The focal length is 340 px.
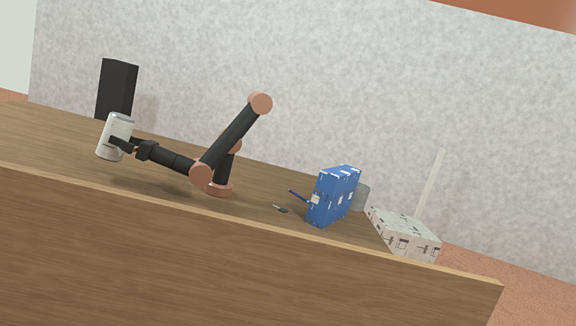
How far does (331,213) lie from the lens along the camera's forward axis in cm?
101.1

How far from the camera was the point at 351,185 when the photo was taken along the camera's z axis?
42.69 inches

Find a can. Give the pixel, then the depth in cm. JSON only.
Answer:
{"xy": [117, 130], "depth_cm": 86.9}

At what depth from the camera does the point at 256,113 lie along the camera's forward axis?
0.962 metres

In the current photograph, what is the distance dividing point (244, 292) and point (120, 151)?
22.22 inches

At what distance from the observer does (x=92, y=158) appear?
40.22 inches

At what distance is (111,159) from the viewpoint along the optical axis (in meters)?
0.883

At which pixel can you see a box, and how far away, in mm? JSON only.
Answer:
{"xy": [332, 195], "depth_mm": 954}

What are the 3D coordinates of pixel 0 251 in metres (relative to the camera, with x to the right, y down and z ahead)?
(-0.441, 0.136, 0.514)

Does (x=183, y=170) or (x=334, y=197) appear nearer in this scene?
(x=183, y=170)

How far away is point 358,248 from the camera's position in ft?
1.812

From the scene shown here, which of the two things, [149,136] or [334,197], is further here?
[149,136]

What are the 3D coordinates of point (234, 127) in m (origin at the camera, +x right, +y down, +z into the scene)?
(-0.149, -0.100, 0.938)

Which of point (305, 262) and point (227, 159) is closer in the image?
point (305, 262)

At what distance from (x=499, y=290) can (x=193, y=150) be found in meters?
1.172

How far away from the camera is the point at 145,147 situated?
87.2 cm

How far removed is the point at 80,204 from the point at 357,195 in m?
0.916

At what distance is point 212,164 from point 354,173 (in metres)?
0.448

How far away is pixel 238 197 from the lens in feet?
3.416
